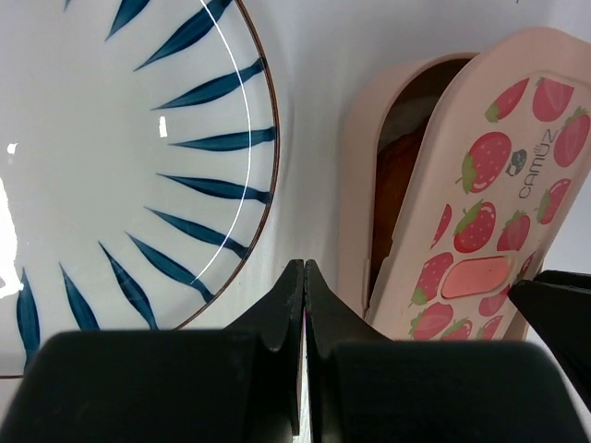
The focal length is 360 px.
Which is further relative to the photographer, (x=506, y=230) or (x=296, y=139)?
(x=296, y=139)

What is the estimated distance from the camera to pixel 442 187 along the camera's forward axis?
4.87 inches

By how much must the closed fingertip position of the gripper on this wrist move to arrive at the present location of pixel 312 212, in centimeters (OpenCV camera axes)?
(0.5, -2.4, 3.8)

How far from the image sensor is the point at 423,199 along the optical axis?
0.123 meters

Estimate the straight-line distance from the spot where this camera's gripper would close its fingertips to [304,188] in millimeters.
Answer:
48

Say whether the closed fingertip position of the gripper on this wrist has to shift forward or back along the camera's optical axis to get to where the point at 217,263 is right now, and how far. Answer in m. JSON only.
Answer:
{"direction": "forward", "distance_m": 0.024}

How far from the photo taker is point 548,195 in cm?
14.4

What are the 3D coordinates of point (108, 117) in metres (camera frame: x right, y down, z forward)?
(-0.077, -0.042, 0.144)

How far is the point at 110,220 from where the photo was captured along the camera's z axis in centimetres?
15.7

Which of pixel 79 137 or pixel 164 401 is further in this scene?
pixel 79 137

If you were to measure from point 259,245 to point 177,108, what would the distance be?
0.076 m

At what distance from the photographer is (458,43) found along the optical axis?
0.178m

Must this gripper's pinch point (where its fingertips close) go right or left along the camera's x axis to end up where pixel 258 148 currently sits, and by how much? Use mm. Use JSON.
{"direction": "left", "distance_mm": 20}

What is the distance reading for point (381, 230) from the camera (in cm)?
14.0

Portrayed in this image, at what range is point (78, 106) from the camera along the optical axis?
140mm

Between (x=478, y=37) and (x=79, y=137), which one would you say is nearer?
(x=79, y=137)

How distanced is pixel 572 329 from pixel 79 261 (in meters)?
0.213

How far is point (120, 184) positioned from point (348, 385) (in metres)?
0.150

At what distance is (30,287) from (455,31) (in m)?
0.231

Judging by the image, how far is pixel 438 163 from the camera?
119 mm

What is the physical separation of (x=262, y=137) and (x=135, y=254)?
7.9 cm

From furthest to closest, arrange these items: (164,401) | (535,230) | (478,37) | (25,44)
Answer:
(478,37), (535,230), (25,44), (164,401)

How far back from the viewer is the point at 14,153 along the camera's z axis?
5.50 inches

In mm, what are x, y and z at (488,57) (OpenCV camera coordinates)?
(58, -51, 110)

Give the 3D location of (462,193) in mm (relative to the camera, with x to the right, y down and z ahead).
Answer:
(58, -10, 128)

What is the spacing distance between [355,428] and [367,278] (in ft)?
0.359

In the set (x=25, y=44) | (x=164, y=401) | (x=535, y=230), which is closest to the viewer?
(x=164, y=401)
